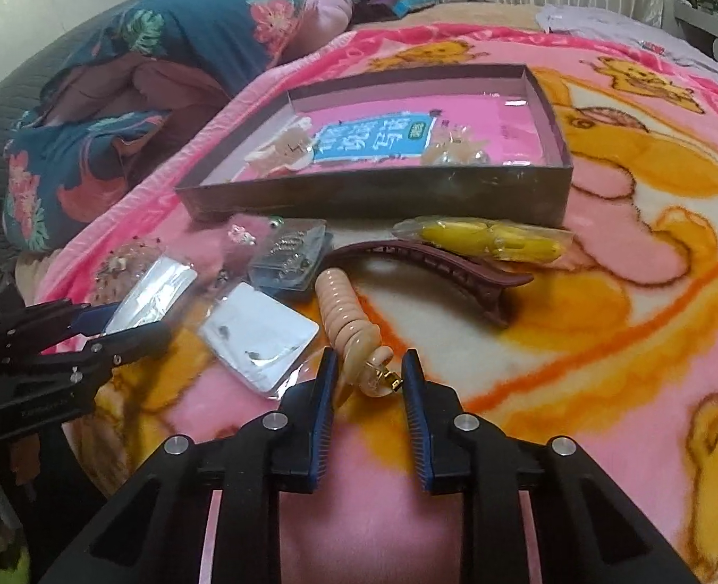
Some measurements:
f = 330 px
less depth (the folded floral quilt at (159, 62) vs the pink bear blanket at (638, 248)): The pink bear blanket.
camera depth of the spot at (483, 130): 24.1 cm.
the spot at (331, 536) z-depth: 9.9 cm.
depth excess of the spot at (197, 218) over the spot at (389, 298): 10.5 cm.
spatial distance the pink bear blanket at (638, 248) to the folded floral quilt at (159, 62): 72.7 cm.
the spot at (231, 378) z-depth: 14.9 cm.
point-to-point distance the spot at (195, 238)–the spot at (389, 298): 18.6 cm.
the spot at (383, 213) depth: 19.6 cm.
